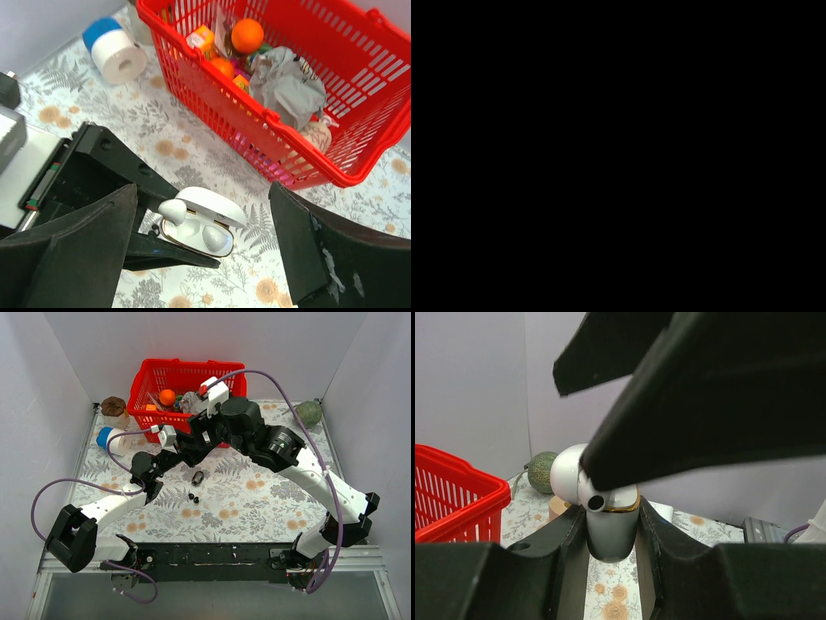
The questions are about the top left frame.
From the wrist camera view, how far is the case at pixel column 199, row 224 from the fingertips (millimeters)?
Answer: approximately 39 millimeters
